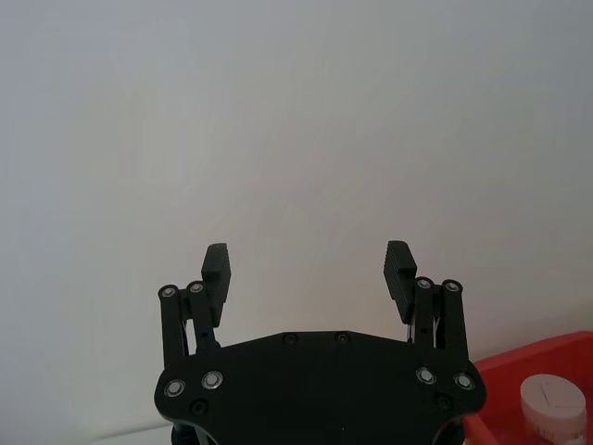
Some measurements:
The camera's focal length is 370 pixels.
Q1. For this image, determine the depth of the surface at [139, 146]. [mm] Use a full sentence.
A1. The estimated depth of the surface at [139, 146] from the camera is 380 millimeters.

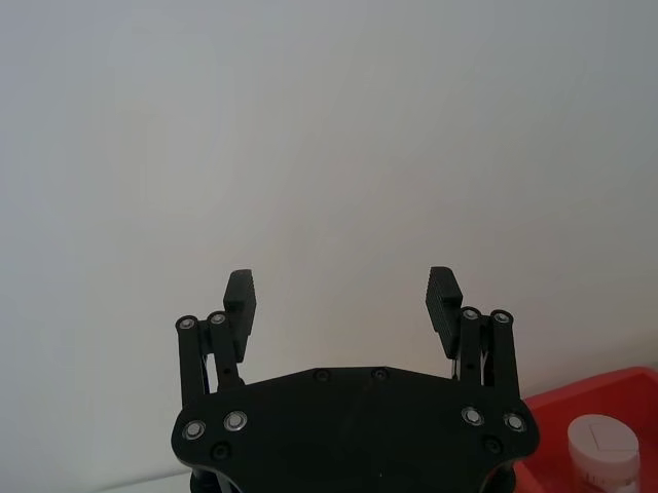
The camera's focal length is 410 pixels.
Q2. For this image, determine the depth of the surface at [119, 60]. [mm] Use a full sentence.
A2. The estimated depth of the surface at [119, 60] from the camera is 351 millimeters.

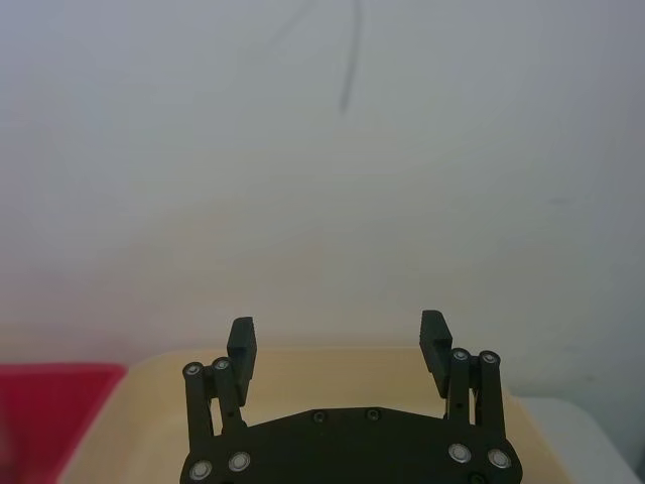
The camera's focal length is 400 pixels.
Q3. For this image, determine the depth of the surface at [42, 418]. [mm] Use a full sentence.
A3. The estimated depth of the surface at [42, 418] from the camera is 383 millimeters.

